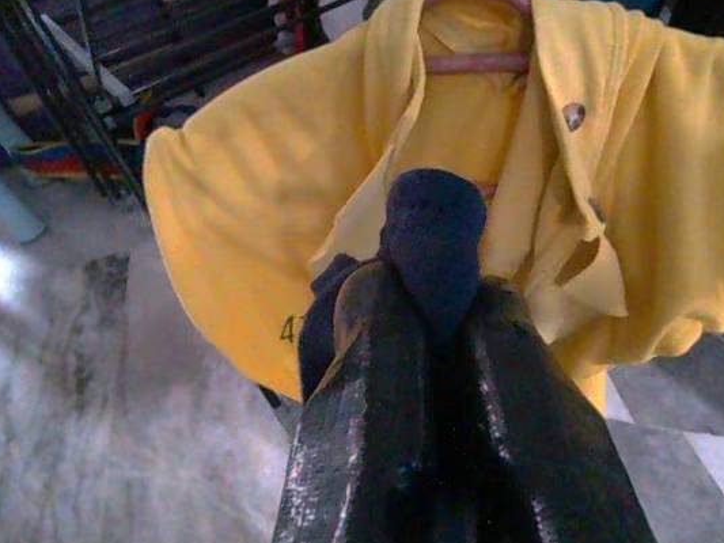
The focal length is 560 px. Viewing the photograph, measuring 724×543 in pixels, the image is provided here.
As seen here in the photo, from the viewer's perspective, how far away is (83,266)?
1.21 metres

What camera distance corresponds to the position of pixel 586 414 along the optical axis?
0.06m

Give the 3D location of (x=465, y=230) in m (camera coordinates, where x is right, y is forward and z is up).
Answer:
(0.015, 0.077, 0.006)

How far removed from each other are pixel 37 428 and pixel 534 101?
1.02 metres

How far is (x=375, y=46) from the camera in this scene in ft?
0.78

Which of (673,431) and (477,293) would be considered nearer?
(477,293)

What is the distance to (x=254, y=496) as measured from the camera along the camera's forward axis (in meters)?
0.82

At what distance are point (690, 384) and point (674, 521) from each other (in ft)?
0.71

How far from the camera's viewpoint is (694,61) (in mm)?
216

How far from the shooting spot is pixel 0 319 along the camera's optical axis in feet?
3.76

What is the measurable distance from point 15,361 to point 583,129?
3.747ft

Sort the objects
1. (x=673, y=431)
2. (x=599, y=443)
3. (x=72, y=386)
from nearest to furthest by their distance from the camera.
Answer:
(x=599, y=443)
(x=673, y=431)
(x=72, y=386)

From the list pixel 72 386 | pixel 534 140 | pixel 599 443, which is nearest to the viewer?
pixel 599 443

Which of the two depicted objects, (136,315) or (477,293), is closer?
(477,293)

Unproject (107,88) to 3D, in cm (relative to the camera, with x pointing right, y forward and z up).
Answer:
(-30.3, 67.6, 21.8)

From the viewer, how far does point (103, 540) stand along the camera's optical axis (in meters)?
0.81

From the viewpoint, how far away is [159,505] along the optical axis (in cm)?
83.1

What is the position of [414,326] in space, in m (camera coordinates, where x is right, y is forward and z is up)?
(0.007, 0.072, -0.007)

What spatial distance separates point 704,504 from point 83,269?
47.31 inches

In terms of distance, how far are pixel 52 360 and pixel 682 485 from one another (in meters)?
1.07

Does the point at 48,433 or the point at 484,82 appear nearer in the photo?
the point at 484,82

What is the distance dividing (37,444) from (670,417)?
1.01 m

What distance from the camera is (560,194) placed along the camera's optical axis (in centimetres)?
22.0
